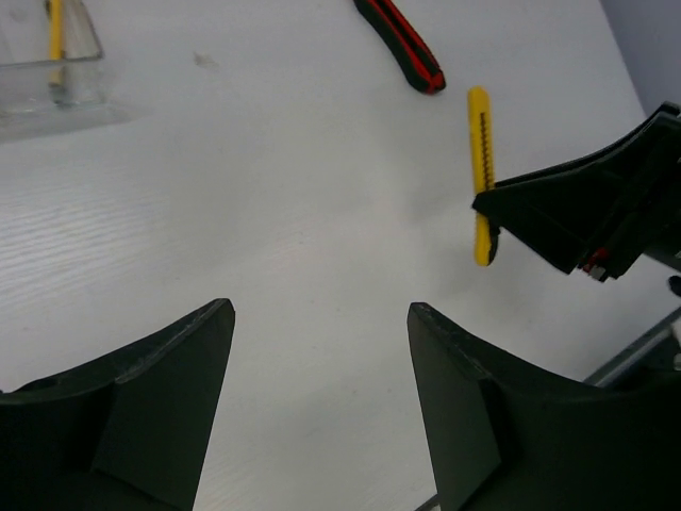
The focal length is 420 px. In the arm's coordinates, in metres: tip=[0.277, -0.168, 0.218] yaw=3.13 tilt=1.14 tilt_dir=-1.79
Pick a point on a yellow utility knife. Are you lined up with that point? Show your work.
Yellow utility knife: at (479, 98)
Spot straight below the gripper: (226, 333)
Error right in the picture ≈ 0.134 m
Error up in the picture ≈ 0.155 m
Picture right, in the arm's axes = (cos(yaw), sin(yaw)) = (cos(3.13), sin(3.13)) = (-1.000, 0.012)
Picture up, in the arm's axes = (-sin(yaw), cos(yaw)) = (-0.012, -1.000)
Move = error right * picture right + error up * picture up = 0.134 * (-1.000, 0.012) + 0.155 * (-0.012, -1.000) = (-0.136, -0.153) m
New position = tip + move = (0.277, -0.168) + (-0.136, -0.153) = (0.141, -0.321) m
Distance to move = sqrt((-0.136)^2 + (-0.153)^2) = 0.205 m
Lined up (within 0.02 m)? 0.205 >= 0.02, so no
